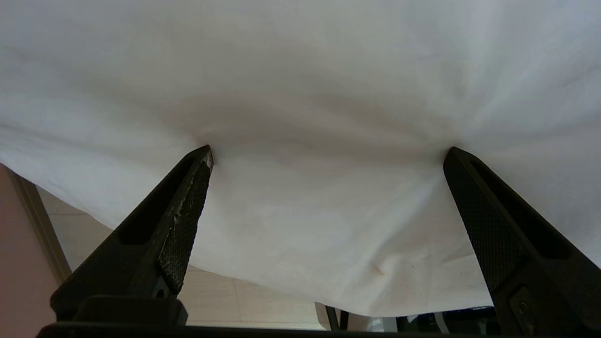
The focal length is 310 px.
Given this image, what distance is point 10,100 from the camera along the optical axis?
0.13 metres

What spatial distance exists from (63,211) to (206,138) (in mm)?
975

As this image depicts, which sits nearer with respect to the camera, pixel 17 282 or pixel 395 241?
pixel 395 241

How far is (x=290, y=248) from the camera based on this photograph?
0.16 meters

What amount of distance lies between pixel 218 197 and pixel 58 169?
84 mm

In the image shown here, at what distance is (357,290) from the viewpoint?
170mm

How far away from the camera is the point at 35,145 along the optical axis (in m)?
0.14

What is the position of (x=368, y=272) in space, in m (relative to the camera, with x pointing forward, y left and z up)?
(0.166, -0.035, -0.053)

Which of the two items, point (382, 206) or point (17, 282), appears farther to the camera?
point (17, 282)

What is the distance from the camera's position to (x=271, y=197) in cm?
15.1

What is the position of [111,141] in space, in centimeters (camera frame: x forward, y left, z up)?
(13.8, 8.9, 1.5)

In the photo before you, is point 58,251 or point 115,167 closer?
point 115,167

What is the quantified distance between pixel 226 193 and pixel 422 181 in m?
0.09

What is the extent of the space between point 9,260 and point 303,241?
0.97m

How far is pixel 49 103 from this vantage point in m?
0.13

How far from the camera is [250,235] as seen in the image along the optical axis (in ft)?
0.54

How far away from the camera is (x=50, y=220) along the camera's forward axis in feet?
2.81

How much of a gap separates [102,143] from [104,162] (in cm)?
1.2

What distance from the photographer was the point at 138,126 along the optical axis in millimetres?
133

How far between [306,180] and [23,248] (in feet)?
3.29

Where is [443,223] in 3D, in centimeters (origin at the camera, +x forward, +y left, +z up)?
(14.4, -6.6, -2.3)
